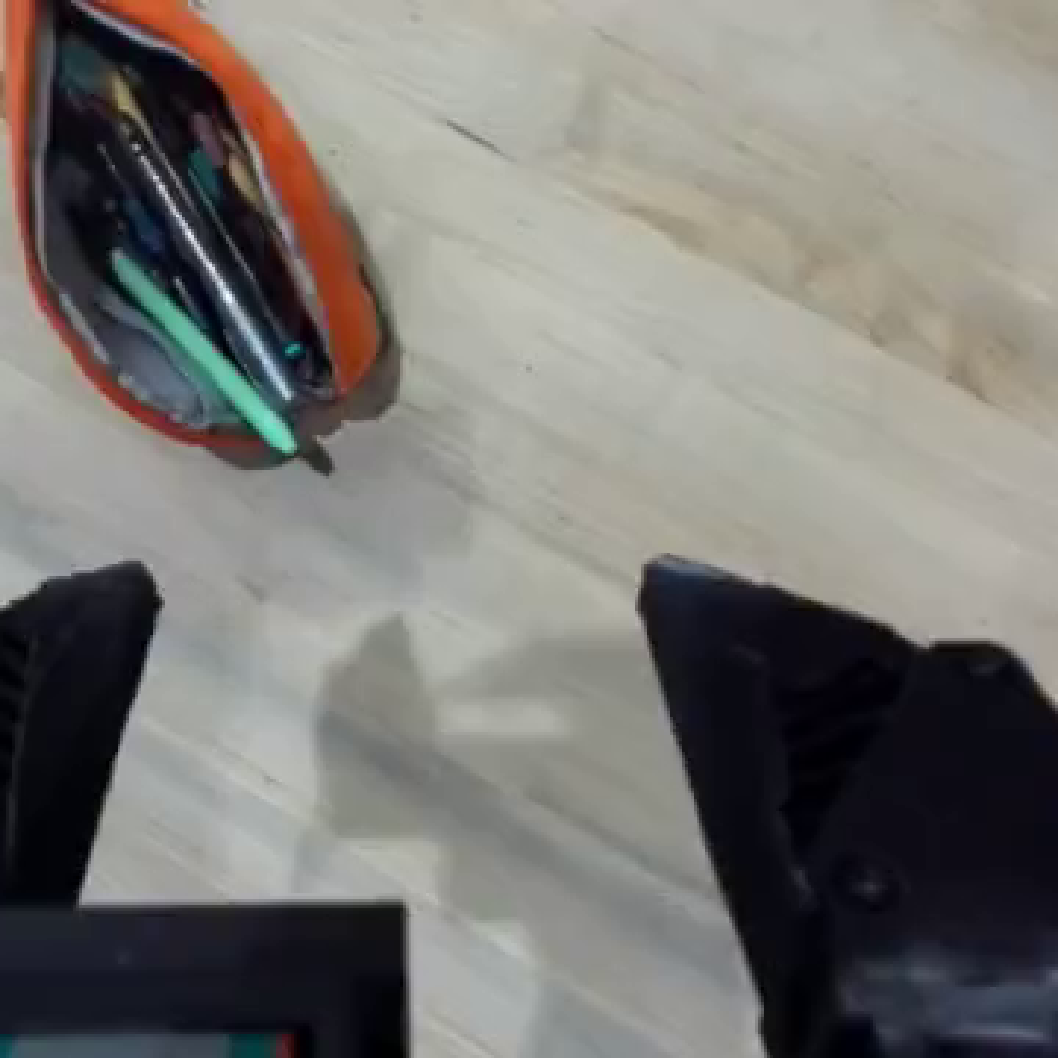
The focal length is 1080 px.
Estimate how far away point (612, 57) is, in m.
0.450
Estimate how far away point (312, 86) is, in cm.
46.1
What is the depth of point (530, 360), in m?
0.442
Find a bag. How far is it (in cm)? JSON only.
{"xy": [180, 251], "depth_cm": 41.5}
